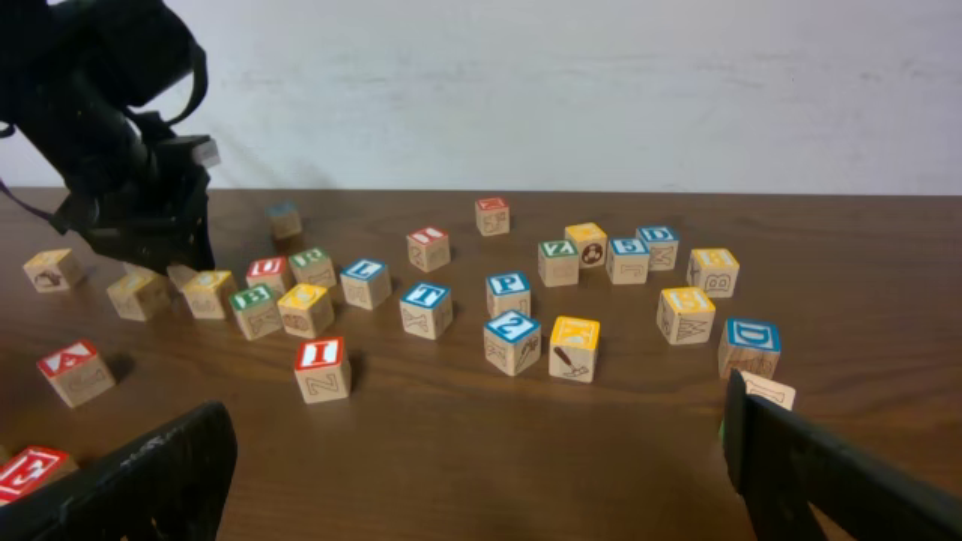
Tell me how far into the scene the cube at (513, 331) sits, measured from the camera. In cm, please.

33.6

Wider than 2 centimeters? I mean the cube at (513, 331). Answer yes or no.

Yes.

